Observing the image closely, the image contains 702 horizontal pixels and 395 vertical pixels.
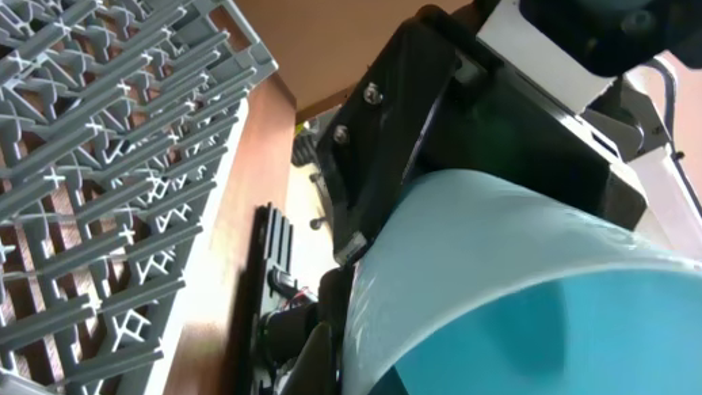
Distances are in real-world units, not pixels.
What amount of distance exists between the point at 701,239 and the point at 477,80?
285 millimetres

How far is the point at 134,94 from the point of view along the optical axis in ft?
1.550

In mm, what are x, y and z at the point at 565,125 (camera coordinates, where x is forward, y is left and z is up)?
(151, -74, 25)

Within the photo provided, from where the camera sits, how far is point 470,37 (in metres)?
0.152

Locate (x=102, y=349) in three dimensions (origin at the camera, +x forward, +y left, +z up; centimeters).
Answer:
(32.8, 18.7, -11.4)

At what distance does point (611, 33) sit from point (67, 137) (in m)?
0.314

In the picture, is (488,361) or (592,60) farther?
(592,60)

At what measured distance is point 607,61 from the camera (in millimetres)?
148

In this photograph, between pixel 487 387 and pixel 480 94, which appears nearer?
pixel 487 387

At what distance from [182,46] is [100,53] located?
0.117 meters

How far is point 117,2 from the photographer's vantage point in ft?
1.564

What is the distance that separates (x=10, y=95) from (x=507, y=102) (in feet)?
1.181

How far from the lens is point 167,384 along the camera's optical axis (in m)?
0.379

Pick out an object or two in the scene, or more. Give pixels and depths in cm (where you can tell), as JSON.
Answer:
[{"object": "rack", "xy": [49, 149], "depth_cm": 29.8}, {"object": "cup", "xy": [564, 312]}]

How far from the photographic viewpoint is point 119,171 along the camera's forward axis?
0.377m

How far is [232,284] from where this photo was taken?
51.0 cm

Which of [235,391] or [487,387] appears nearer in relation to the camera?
[487,387]

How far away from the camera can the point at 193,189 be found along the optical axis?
396 millimetres
